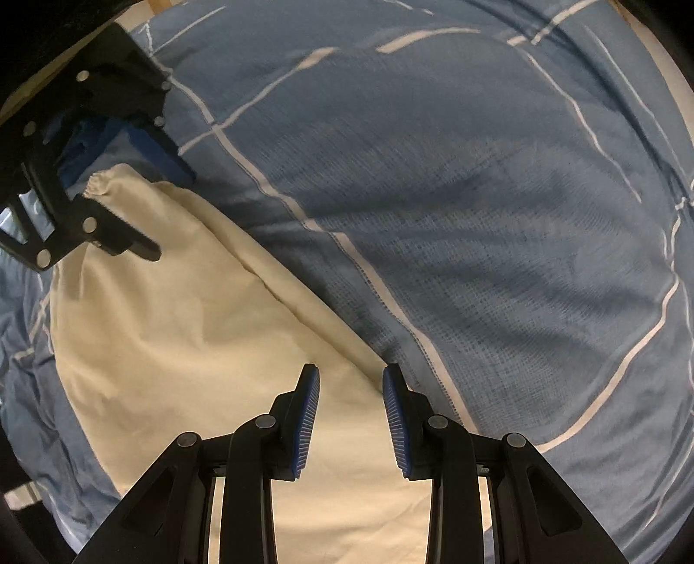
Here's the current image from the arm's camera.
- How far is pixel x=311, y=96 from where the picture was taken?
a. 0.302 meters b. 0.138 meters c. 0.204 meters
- b
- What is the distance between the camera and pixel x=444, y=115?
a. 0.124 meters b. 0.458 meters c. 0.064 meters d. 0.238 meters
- a
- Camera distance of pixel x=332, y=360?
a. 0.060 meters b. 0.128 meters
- b
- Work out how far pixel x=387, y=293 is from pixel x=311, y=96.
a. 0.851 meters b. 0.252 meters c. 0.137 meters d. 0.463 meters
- c
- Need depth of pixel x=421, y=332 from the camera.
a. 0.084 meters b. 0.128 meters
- b
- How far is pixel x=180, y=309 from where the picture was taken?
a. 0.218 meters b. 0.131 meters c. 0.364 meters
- b
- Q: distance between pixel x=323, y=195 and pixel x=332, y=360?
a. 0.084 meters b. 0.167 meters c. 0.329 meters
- a
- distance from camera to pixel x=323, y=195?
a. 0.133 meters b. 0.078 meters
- a
